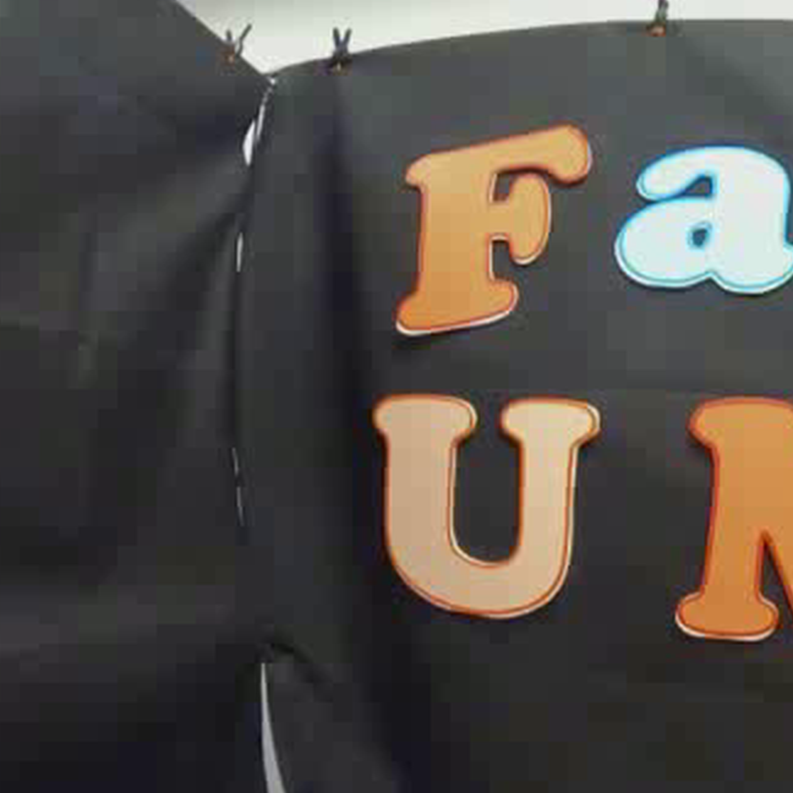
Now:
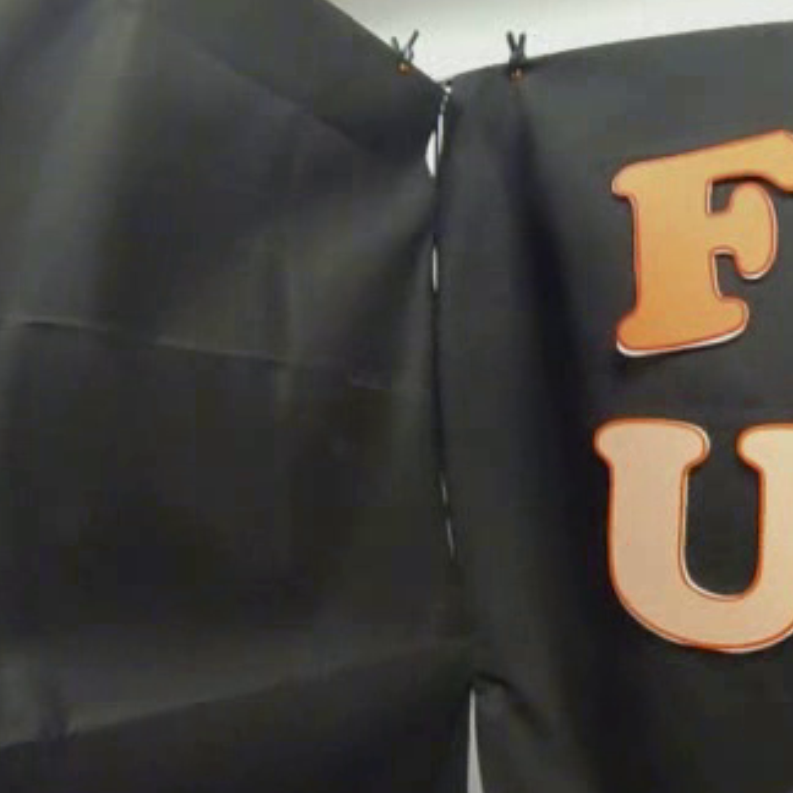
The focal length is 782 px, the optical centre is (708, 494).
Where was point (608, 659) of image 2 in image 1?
[390, 624]
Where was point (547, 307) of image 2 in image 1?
[341, 288]
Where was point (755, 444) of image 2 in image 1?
[516, 417]
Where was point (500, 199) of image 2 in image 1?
[308, 186]
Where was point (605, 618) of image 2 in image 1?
[383, 583]
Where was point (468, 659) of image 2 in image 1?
[258, 620]
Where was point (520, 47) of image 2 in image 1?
[343, 43]
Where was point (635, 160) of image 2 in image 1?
[430, 151]
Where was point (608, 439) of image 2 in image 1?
[385, 412]
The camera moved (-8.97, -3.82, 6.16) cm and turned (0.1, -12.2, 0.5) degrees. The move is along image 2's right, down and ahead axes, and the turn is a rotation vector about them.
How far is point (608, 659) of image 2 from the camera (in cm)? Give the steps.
In image 1: (390, 624)
Lens distortion: too large to triangulate
Depth by eye ~ 103.3 cm
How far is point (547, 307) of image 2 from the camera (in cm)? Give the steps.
In image 1: (341, 288)
Lens distortion: too large to triangulate
Depth by eye ~ 105.4 cm
